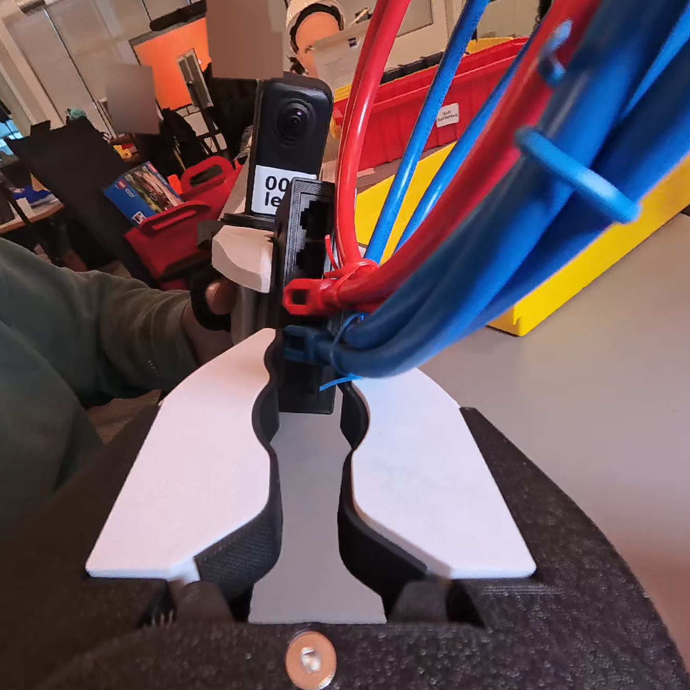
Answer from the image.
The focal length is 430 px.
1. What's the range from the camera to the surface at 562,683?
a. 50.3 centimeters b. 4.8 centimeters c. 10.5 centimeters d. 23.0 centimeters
b.
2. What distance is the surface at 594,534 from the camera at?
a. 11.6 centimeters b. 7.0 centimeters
b.
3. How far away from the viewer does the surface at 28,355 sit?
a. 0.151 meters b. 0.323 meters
b.
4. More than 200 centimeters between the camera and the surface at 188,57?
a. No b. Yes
b.
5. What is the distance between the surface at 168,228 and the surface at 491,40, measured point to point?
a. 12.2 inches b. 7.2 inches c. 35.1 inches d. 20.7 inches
c.
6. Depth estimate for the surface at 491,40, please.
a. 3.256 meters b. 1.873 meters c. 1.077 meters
c.
